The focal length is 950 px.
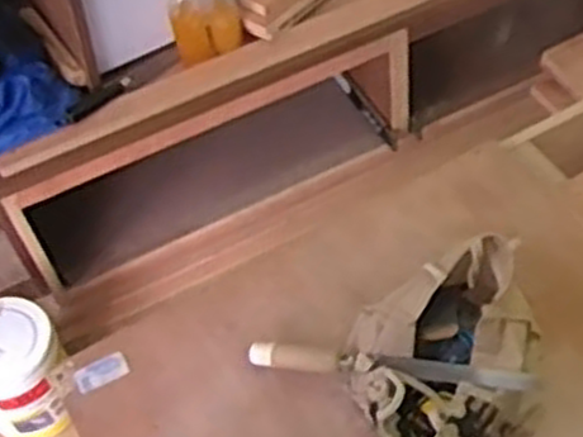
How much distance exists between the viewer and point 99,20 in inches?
59.50

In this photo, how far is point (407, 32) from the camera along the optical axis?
1673 millimetres

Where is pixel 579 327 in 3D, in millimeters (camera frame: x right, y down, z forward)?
(305, 115, 984)

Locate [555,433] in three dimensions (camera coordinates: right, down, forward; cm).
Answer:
(26.2, 21.4, 92.2)

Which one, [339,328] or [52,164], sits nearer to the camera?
[339,328]

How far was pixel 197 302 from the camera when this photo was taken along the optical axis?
1.090m

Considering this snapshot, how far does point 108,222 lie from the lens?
1767 millimetres

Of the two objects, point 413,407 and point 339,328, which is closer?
point 413,407

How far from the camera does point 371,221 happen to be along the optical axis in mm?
1114

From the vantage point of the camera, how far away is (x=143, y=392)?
100.3 cm

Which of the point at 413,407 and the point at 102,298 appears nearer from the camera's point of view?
the point at 413,407

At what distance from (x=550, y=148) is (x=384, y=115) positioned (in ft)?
2.016

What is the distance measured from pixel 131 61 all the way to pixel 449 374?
89.8 cm

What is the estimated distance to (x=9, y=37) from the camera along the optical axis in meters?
1.558

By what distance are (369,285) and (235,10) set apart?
26.33 inches

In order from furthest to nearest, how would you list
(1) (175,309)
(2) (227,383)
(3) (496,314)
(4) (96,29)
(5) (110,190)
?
(5) (110,190) → (4) (96,29) → (1) (175,309) → (2) (227,383) → (3) (496,314)

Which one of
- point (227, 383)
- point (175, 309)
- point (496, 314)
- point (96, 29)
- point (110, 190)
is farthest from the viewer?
point (110, 190)

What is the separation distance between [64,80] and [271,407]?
81.0 centimetres

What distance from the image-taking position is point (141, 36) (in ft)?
5.147

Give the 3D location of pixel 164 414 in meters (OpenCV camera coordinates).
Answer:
(-0.129, 0.201, 0.980)

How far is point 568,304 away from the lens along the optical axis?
0.997 meters

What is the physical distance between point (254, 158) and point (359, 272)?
75.7 centimetres

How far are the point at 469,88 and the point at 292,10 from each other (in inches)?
19.64
